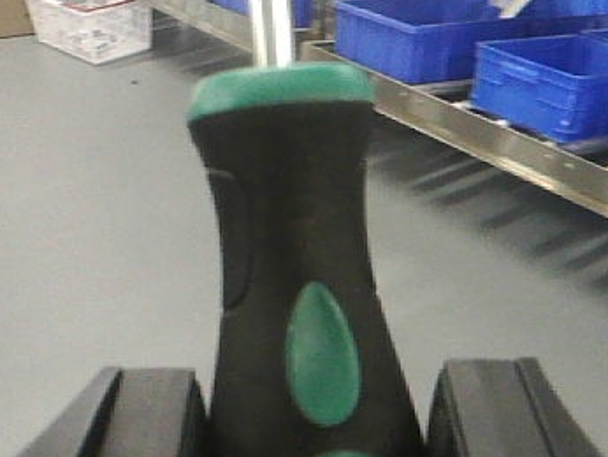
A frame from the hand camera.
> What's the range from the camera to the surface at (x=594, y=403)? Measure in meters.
1.71
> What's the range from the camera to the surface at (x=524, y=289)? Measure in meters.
2.05
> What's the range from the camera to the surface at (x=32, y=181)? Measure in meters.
2.57
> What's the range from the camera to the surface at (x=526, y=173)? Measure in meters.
1.94
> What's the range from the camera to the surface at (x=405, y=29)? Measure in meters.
2.18
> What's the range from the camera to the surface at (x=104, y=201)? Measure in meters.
2.46
